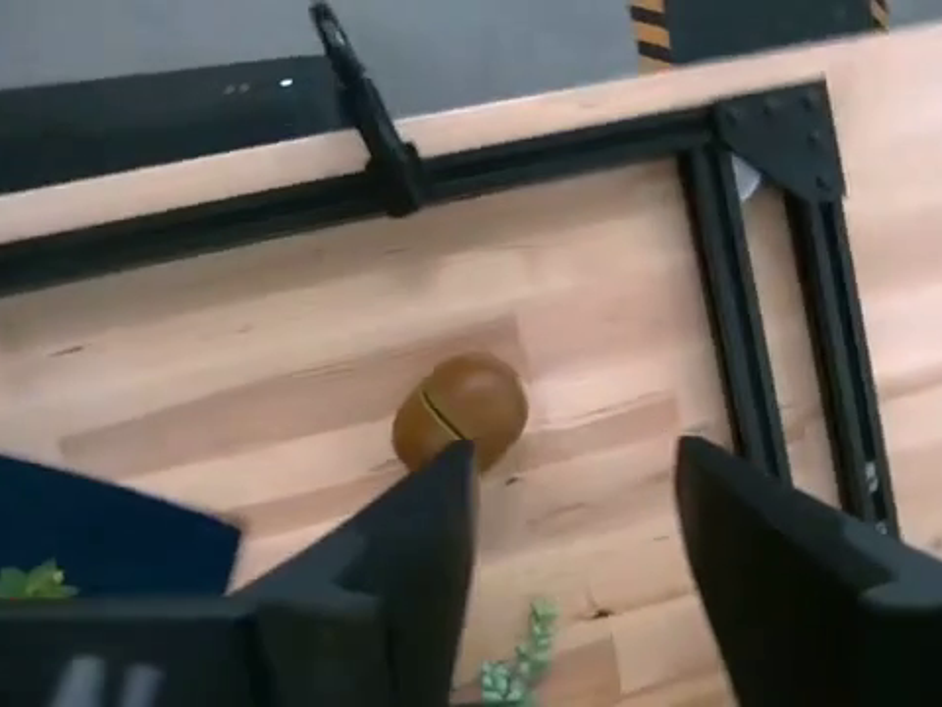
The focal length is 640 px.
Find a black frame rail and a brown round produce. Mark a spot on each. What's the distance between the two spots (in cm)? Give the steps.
Black frame rail: pixel (746, 295), depth ~ 32.9 cm
Brown round produce: pixel (460, 411), depth ~ 27.9 cm
Difference in the image plane ~ 15.3 cm
Depth difference = 32.9 - 27.9 = 5.0 cm
Total distance = sqrt(difference in the image plane**2 + depth difference**2) = sqrt(15.3**2 + 5.0**2) = 16.1 cm
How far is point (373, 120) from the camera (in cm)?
28.6
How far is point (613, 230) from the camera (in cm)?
33.3
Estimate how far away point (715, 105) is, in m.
0.321
